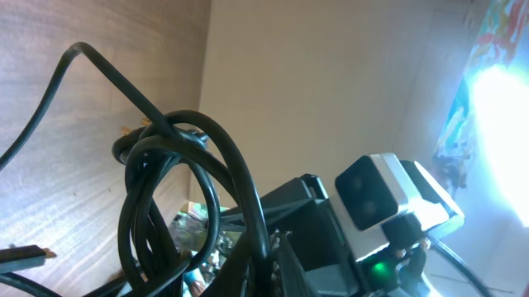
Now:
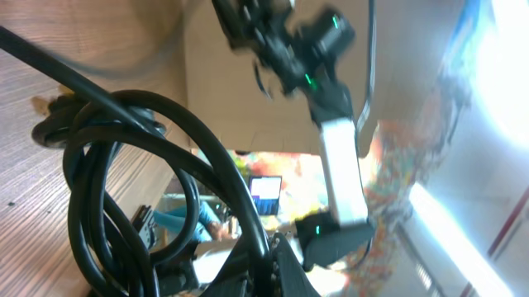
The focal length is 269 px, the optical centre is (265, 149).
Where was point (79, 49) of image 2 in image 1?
[110, 105]
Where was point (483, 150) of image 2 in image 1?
[480, 233]
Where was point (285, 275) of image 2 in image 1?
on the gripper
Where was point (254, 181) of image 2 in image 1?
hidden
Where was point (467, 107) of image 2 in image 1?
[462, 188]
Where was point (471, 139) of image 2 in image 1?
[468, 221]
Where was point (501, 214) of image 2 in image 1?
out of view
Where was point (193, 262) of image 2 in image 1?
out of view
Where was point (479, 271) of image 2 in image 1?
out of view
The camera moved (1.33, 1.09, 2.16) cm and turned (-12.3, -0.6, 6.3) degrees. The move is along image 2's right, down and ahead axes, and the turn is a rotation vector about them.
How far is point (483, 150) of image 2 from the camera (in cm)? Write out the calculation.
Match in image 1: (480, 233)
Lens distortion: small
With the camera's turn undone = (480, 233) rotated by (12.3, 0.6, -6.3) degrees = (482, 150)
Disparity in x = 482 - 483 = -1 px, too small to triangulate
Estimated depth ≈ 246.0 cm
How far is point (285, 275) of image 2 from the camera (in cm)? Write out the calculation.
Match in image 1: it moves with the camera, so can't triangulate
Estimated depth ≈ 6.2 cm
